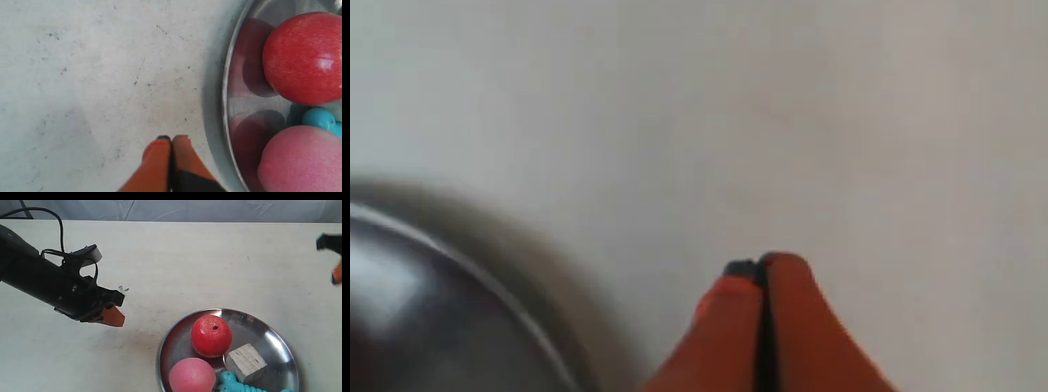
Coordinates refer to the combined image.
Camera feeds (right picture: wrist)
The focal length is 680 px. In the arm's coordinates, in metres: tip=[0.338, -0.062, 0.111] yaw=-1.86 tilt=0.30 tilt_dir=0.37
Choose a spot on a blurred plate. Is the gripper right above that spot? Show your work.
Blurred plate: at (412, 340)
Spot straight below the gripper: (830, 175)
Offset right in the image ≈ -0.164 m
Offset up in the image ≈ -0.074 m
Image right, in the arm's axes = (cos(yaw), sin(yaw)) = (cos(-1.86), sin(-1.86)) = (-0.285, -0.958)
Image up, in the arm's axes = (-sin(yaw), cos(yaw)) = (0.958, -0.285)
Move = offset right × image right + offset up × image up = -0.164 × (-0.285, -0.958) + (-0.074) × (0.958, -0.285) = (-0.024, 0.178) m
Goal = tip + move = (0.338, -0.062) + (-0.024, 0.178) = (0.314, 0.116) m
Length of the move = √((-0.024)² + 0.178²) = 0.180 m
Lined up (within 0.02 m)? 0.180 ≥ 0.02, so no
